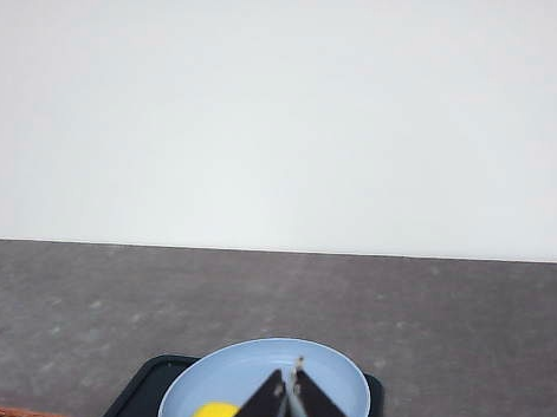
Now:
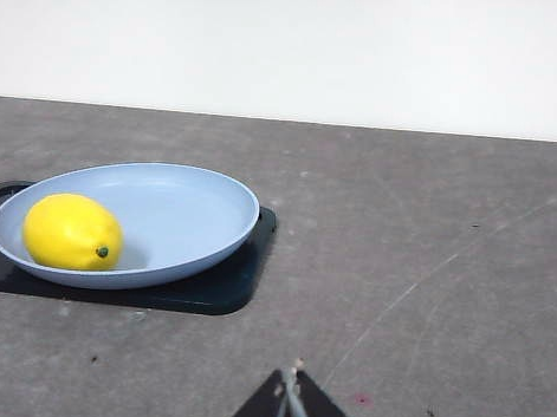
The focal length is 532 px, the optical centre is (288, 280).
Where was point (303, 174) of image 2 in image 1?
[399, 325]
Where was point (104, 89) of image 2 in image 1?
[216, 236]
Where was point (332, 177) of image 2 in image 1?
[427, 329]
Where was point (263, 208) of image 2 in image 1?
[370, 378]
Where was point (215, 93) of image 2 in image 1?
[312, 235]
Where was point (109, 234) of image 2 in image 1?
out of view
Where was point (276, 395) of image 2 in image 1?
on the gripper
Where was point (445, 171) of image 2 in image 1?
[533, 315]
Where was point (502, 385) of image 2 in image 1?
out of view
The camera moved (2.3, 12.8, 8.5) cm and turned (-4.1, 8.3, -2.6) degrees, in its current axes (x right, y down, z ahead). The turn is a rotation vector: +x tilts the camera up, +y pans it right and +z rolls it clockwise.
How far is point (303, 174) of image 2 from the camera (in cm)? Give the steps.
In image 1: (399, 325)
Lens distortion: small
Without the rotation = (399, 325) rotated by (4.1, -8.3, 2.6) degrees = (319, 289)
Parallax in y = 289 − 174 = 115 px
Pixels from centre = 289 − 280 = 9 px
Depth = (focal length × move down − pixels from centre × move ahead) ÷ parallax = (532 × 12.8 − 9 × 8.5) ÷ 115 = (6809.6 − 76.5) ÷ 115 = 6733.1 ÷ 115 = 58.5 cm
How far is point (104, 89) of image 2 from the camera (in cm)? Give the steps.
In image 1: (216, 236)
Lens distortion: small
Without the rotation = (216, 236) rotated by (4.1, -8.3, 2.6) degrees = (137, 190)
Parallax in y = 190 − 89 = 101 px
Pixels from centre = 190 − 280 = -90 px
Depth = (focal length × move down − pixels from centre × move ahead) ÷ parallax = (532 × 12.8 − (-90) × 8.5) ÷ 101 = (6809.6 − (-765)) ÷ 101 = 7574.6 ÷ 101 = 75.0 cm
